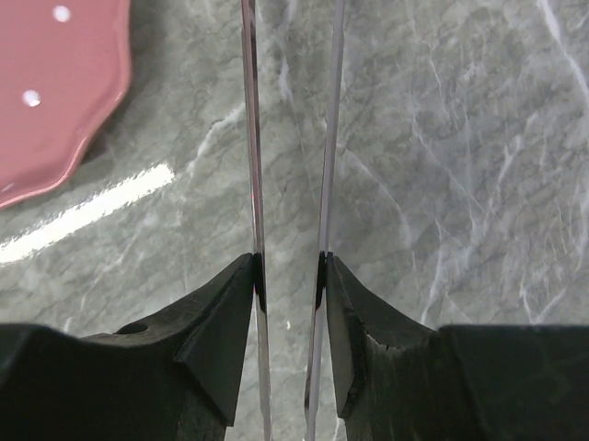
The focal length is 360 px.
Is the pink dotted plate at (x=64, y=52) leftward or rightward of the gripper?

Left.

how far forward along the tool axis is the pink dotted plate relative to the finger tips

8.3 cm.

